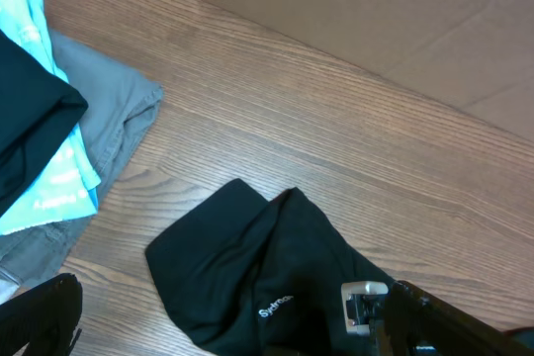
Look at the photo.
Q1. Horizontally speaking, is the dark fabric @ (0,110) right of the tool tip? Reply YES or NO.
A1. NO

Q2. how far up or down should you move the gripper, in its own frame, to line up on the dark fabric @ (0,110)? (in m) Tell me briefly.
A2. Target offset 0.011 m up.

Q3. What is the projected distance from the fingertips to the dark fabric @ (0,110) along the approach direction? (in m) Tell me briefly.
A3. Something like 0.177 m.

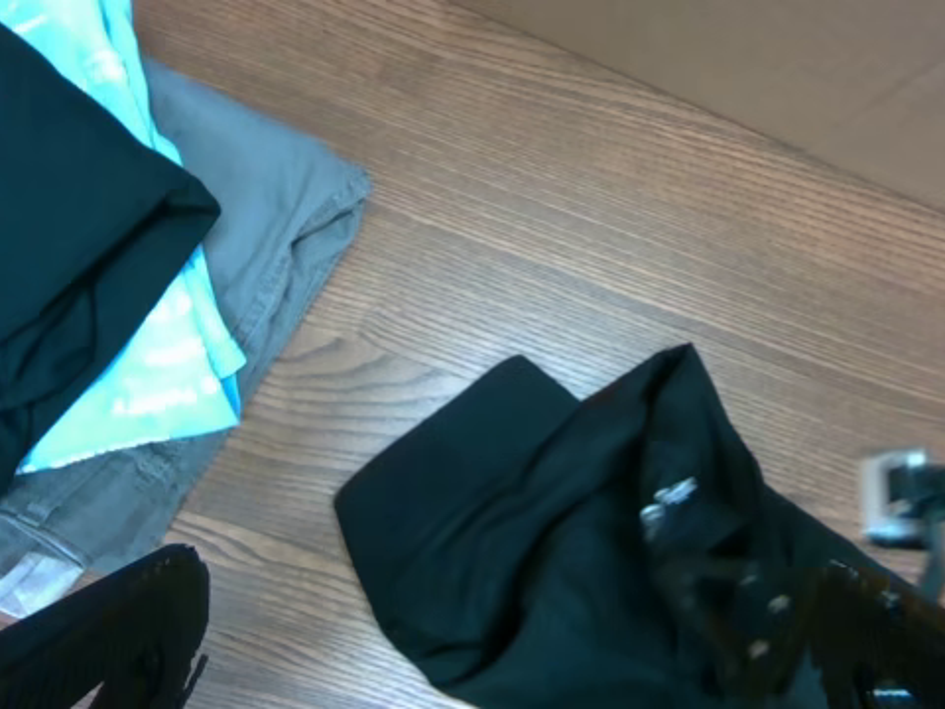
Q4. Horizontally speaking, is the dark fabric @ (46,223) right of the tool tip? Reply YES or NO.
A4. NO

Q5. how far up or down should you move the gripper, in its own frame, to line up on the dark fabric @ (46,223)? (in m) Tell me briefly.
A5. Target offset 0.009 m up.

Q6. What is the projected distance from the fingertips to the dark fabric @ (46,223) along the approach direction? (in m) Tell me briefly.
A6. Something like 0.176 m.

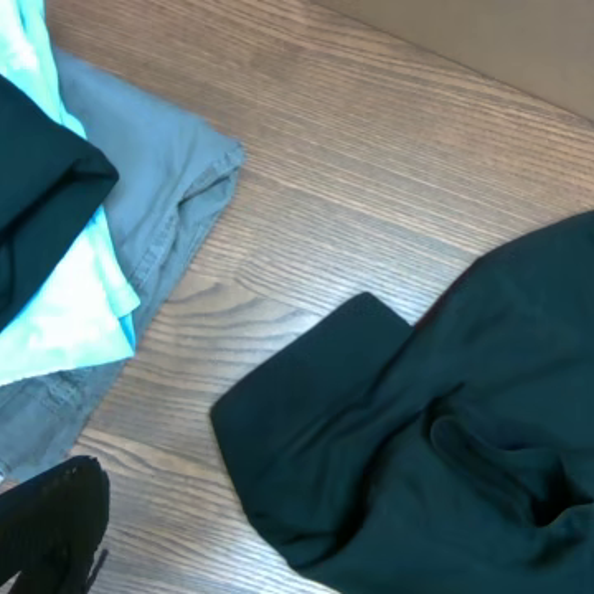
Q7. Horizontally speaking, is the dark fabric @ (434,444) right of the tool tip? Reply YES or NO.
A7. YES

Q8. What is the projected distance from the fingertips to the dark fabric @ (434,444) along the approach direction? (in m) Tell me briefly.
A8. Something like 0.231 m.

